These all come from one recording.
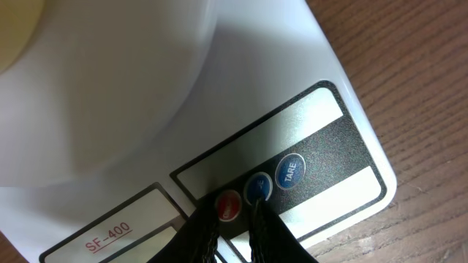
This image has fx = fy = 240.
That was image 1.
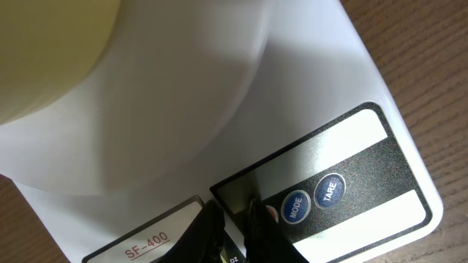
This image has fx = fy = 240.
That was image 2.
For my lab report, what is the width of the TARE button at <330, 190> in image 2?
0.5 in
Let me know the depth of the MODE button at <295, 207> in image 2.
3.6 in
